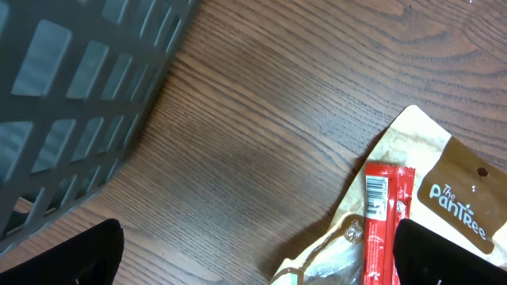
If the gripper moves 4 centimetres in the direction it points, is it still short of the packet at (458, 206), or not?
Yes.
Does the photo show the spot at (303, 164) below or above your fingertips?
Above.
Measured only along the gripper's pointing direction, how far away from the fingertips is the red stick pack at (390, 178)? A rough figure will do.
9 centimetres.
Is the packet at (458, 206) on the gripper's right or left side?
Right.
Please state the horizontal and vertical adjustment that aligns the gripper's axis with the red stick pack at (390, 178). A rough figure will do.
10 centimetres to the right, then 4 centimetres down.
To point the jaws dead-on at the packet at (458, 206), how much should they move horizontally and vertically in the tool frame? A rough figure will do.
16 centimetres to the right, then 6 centimetres down.
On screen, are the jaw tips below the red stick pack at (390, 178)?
Yes.
